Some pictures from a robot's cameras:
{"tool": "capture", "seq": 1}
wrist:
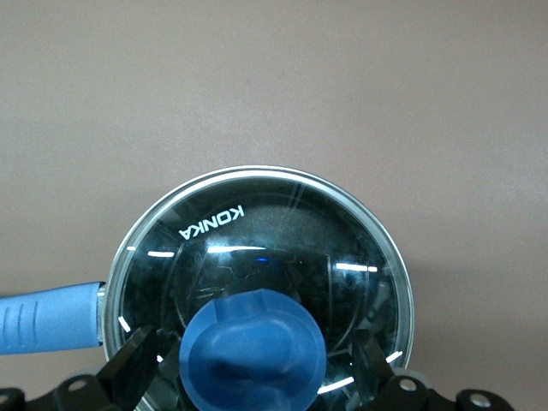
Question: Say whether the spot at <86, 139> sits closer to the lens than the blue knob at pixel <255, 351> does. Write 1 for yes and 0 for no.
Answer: 0

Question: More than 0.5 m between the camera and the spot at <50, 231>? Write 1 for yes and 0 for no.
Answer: 0

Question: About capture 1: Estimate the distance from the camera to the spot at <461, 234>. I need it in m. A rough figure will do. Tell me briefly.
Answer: The spot at <461, 234> sits about 0.26 m away.

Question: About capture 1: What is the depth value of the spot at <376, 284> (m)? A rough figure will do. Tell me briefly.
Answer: Roughly 0.17 m.

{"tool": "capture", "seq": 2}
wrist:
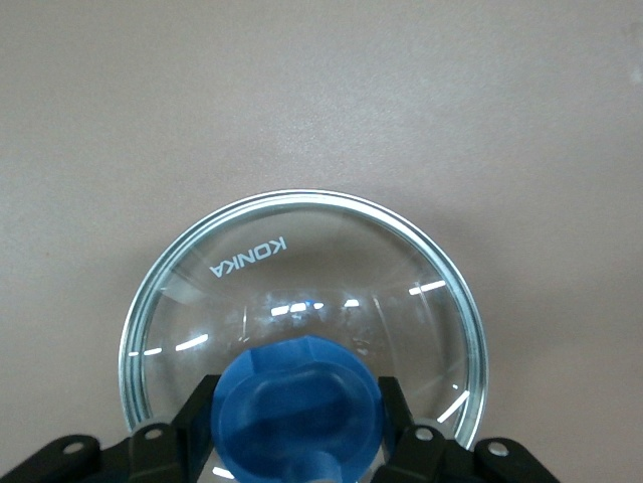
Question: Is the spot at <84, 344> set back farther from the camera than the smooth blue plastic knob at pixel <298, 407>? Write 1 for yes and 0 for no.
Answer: 1

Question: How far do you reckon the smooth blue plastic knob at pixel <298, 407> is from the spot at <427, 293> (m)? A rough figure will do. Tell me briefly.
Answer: roughly 0.09 m

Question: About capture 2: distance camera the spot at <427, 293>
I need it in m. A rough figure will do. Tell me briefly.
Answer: The depth is 0.20 m.

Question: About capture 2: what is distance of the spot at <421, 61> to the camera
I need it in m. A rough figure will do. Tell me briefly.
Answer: Roughly 0.19 m.

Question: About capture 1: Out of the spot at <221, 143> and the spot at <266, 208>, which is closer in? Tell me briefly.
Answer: It looks like the spot at <266, 208> is nearer.

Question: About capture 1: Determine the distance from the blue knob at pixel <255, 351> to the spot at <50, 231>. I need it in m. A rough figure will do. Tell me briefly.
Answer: Around 0.23 m.

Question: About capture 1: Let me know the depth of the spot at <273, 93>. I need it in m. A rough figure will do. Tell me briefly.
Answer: That's 0.26 m.

